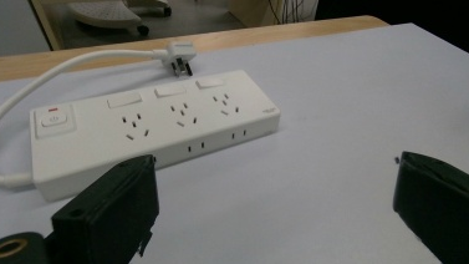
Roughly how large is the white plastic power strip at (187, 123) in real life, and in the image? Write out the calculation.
True size ≈ 21.2 cm
Opposite edges: (32, 157), (274, 105)
Size in pixels = sqrt((274 - 32)^2 + (157 - 105)^2) = 248 px
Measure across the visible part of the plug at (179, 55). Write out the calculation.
True size ≈ 3.9 cm
Opposite edges: (179, 41), (179, 75)
Size in pixels = 75 - 41 = 34 px
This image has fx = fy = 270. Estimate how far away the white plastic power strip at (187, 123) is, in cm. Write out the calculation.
Depth = focal length * true size / size in pixels = 270 * 21.2 / 248 = 23.1 cm
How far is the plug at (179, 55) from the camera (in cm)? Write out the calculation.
Depth = focal length * true size / size in pixels = 270 * 3.9 / 34 = 31.0 cm
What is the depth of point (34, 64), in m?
0.35
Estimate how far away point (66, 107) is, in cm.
23.7
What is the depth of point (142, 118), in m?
0.24
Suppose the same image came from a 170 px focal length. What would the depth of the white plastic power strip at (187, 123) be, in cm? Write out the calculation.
Depth = focal length * true size / size in pixels = 170 * 21.2 / 248 = 14.5 cm
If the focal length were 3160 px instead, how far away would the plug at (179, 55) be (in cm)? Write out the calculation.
Depth = focal length * true size / size in pixels = 3160 * 3.9 / 34 = 362.5 cm
